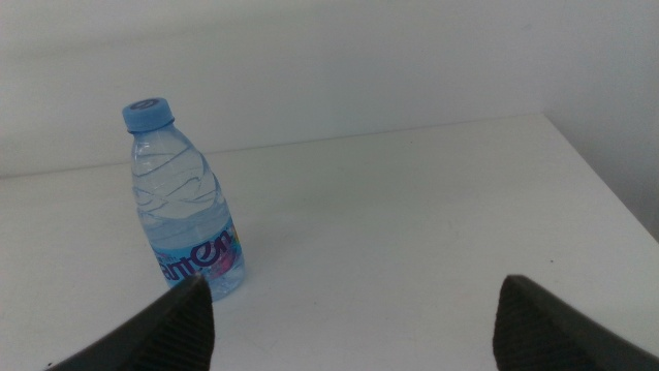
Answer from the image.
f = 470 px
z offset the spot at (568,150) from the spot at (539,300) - 424mm.
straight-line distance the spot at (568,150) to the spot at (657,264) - 202mm.
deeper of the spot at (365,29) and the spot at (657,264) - The spot at (365,29).
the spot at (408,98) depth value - 611mm.
